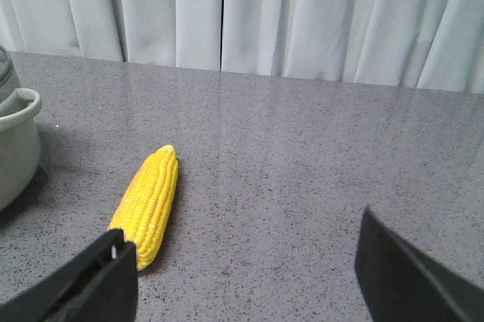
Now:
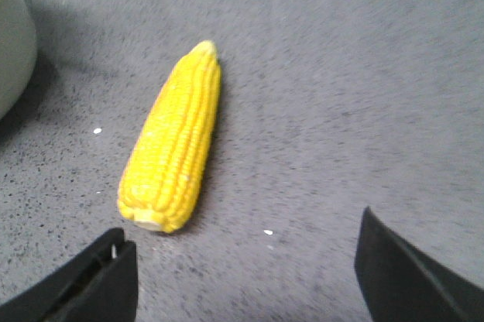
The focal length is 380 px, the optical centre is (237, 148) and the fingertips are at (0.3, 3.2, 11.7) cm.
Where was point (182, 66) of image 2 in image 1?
[150, 159]
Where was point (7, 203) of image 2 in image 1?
[12, 263]
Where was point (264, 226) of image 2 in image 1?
[211, 265]
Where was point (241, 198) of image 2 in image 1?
[194, 248]
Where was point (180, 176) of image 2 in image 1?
[150, 225]
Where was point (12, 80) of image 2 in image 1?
[23, 174]
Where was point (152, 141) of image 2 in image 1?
[129, 204]
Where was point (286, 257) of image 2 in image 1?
[228, 283]
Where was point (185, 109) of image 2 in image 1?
[153, 184]
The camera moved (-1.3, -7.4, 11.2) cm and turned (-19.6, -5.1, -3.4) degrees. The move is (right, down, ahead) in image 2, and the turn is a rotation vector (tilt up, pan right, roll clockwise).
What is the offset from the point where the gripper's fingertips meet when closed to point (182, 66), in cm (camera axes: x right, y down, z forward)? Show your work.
In image 1: (150, 159)
Lens distortion: small
Without the rotation = (150, 159) rotated by (19.6, 5.1, 3.4) degrees = (185, 21)
Parallax in y = 21 - 66 = -45 px
Pixels from centre = 21 - 148 = -127 px
Depth = (focal length × move down - pixels from centre × move ahead) / parallax = (380 × (-7.4) - (-127) × 11.2) / (-45) = (-2812 - (-1422.4)) / (-45) = -1389.6 / (-45) = 30.9 cm
Right of the camera = (x - centre x) × depth / focal length = (182 - 237) × 30.9 / 380 = -4.5 cm
Down from the camera = (y - centre y) × depth / focal length = (66 - 148) × 30.9 / 380 = -6.7 cm
From the fingertips = (right, down, depth) - fingertips = (-4.5, -6.7, 30.9) - (0.3, 3.2, 11.7) = (-4.8, -9.9, 19.2) cm
Would the fingertips close on that exact spot? no
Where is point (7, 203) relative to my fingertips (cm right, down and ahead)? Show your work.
In image 1: (12, 263)
Lens distortion: small
Without the rotation = (12, 263) rotated by (19.6, 5.1, 3.4) degrees = (60, 116)
Parallax in y = 116 - 203 = -87 px
Pixels from centre = 116 - 148 = -32 px
Depth = (focal length × move down - pixels from centre × move ahead) / parallax = (380 × (-7.4) - (-32) × 11.2) / (-87) = (-2812 - (-358.4)) / (-87) = -2453.6 / (-87) = 28.2 cm
Right of the camera ≈ -16.8 cm
Down from the camera ≈ 4.1 cm
From the fingertips = (right, down, depth) - fingertips = (-16.8, 4.1, 28.2) - (0.3, 3.2, 11.7) = (-17.1, 0.9, 16.5) cm
Would the fingertips close on that exact spot? no
